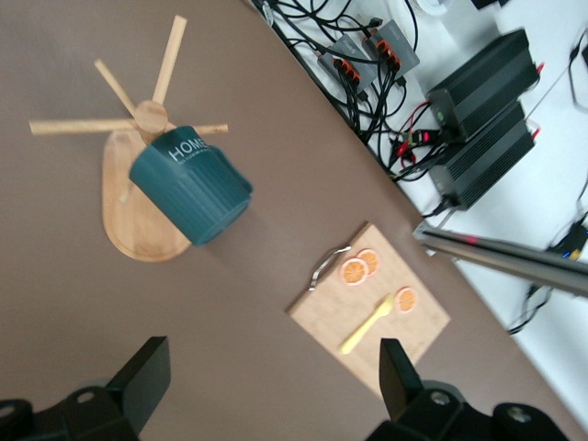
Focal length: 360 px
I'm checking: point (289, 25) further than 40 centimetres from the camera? yes
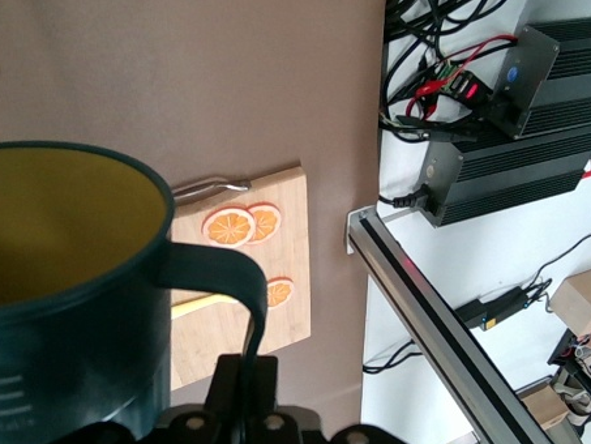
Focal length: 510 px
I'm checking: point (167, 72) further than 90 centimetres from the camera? no
